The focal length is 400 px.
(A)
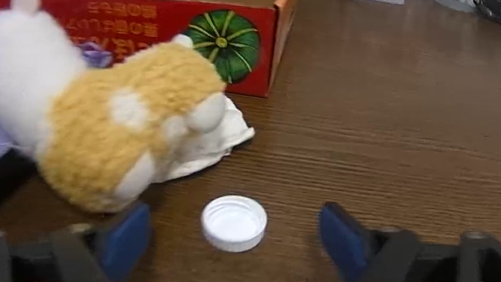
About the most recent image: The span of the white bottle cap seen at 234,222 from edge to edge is 3.1 cm.
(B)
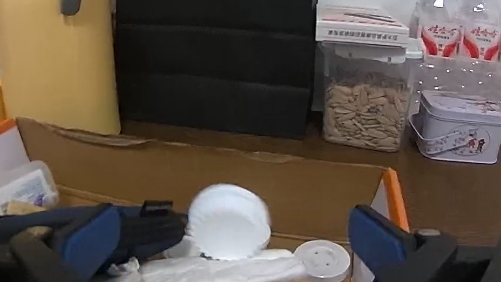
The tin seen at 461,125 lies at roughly 40.5 cm from the camera.
